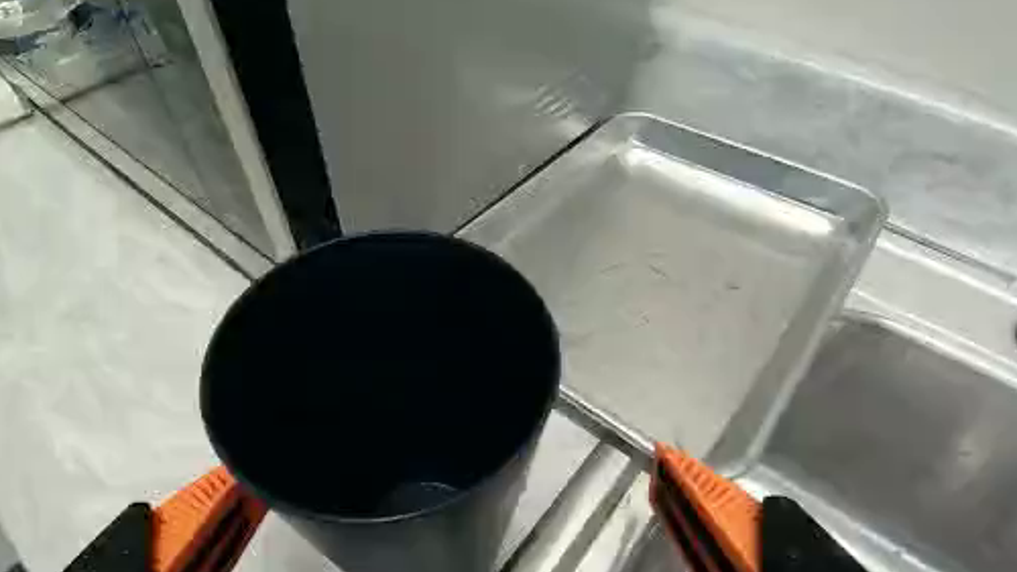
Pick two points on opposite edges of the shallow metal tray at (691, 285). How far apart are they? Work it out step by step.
True size ≈ 23.5 cm
Endpoints: (519, 188), (809, 352)
Apparent size = √((809 − 519)² + (352 − 188)²) = 333 px
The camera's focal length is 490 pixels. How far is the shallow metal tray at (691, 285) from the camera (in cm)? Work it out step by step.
Depth = focal length × true size / apparent size = 490 × 23.5 / 333 = 34.6 cm
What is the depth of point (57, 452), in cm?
30.0
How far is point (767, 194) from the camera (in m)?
0.419
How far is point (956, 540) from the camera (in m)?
0.385
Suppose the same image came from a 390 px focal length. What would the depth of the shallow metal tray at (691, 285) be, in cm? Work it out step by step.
Depth = focal length × true size / apparent size = 390 × 23.5 / 333 = 27.5 cm
